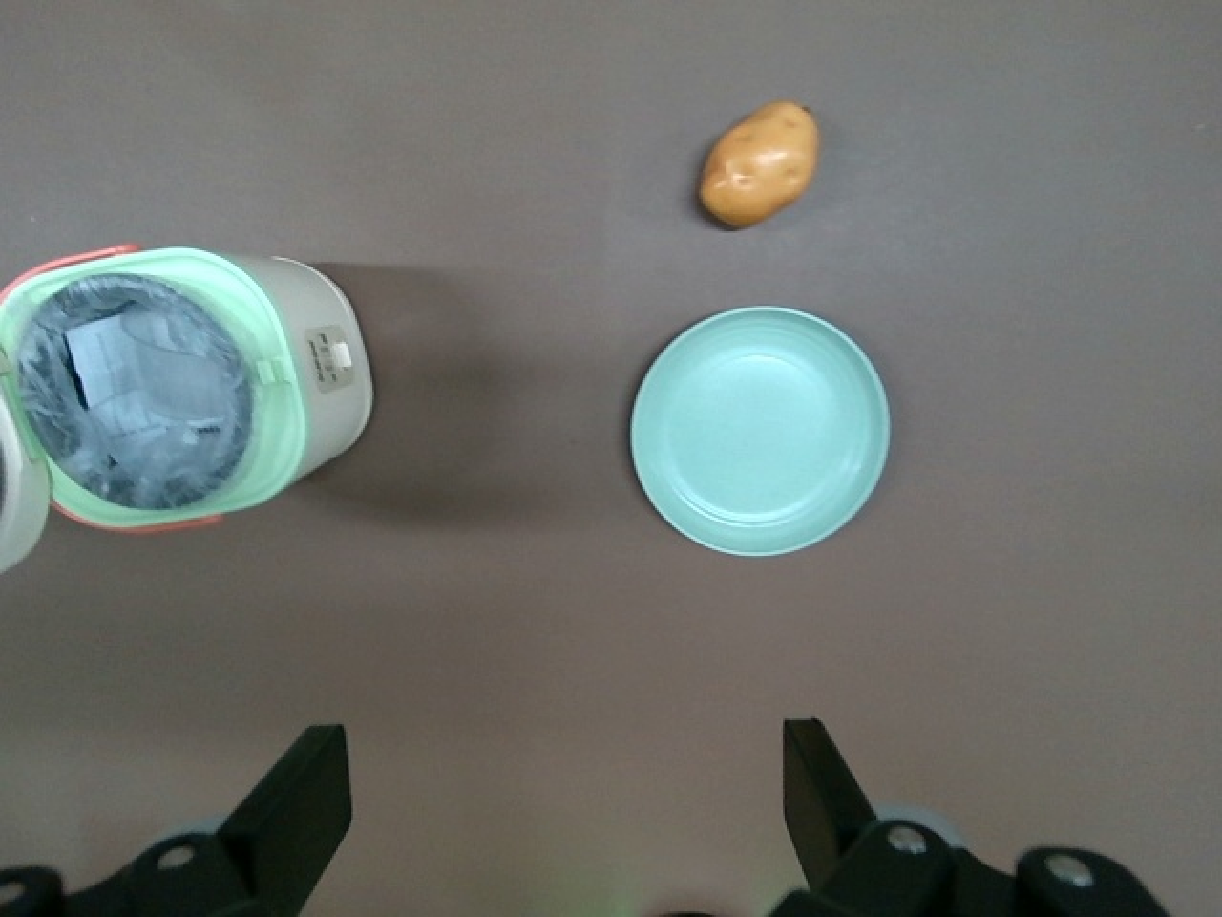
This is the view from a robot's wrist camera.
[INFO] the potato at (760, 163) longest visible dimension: 0.090 m.
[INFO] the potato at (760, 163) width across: 0.064 m.
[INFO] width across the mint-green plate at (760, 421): 0.200 m.
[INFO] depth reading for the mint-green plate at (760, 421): 0.587 m.
